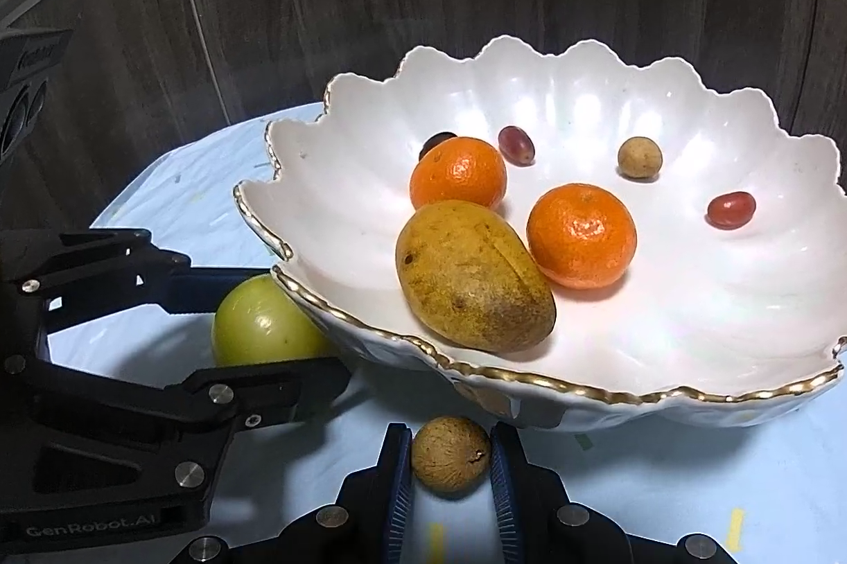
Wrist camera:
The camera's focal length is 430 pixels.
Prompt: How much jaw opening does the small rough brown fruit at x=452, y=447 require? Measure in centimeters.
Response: 2 cm

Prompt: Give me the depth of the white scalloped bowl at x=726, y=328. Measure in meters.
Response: 0.15 m

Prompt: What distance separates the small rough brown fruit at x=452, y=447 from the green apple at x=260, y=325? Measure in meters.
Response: 0.07 m

